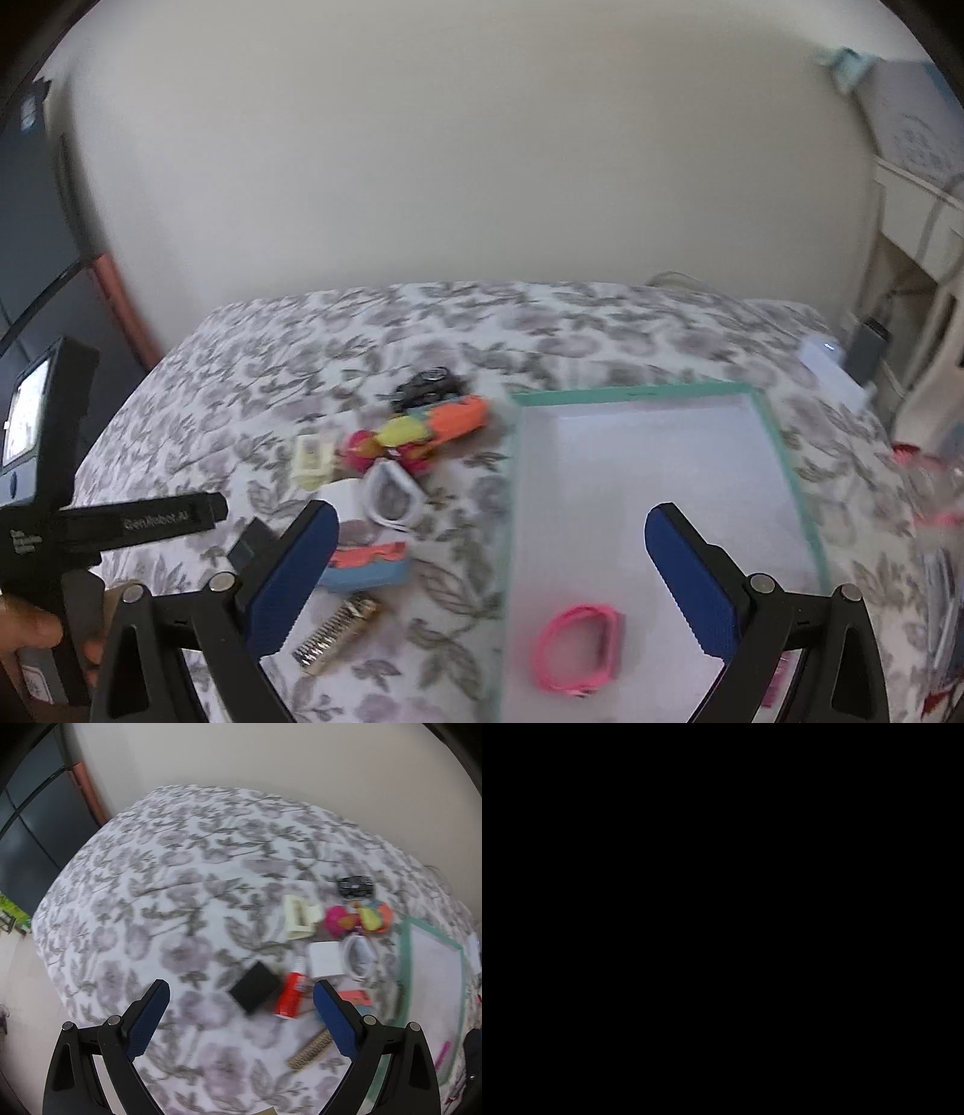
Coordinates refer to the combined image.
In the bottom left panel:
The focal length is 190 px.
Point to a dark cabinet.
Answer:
(33, 837)

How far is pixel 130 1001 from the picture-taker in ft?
0.676

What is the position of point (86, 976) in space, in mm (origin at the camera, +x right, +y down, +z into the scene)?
(-256, 77, 221)

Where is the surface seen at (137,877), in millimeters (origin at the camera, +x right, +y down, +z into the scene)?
(-193, -99, 299)

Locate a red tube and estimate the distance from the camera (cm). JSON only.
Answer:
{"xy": [291, 999], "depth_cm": 18.4}

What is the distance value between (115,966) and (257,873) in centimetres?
26.0

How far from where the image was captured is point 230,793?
423 mm

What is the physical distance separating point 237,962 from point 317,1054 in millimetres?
149

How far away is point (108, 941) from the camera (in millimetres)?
246

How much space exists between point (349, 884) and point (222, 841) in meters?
0.240

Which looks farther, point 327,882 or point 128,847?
point 128,847

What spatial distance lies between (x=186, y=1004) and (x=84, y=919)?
276mm

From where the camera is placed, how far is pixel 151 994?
91mm

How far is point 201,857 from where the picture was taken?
12.11 inches

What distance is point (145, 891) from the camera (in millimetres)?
282

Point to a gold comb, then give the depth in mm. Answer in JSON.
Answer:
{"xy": [310, 1051], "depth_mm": 163}

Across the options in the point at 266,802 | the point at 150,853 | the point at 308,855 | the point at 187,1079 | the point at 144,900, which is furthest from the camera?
the point at 266,802

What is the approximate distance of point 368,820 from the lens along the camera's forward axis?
1.101 ft

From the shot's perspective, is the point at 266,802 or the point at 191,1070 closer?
the point at 191,1070

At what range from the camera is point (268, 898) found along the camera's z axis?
0.859 feet

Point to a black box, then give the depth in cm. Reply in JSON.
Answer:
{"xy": [254, 991], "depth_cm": 18.5}

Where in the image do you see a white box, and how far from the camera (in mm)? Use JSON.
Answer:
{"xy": [325, 960], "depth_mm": 196}
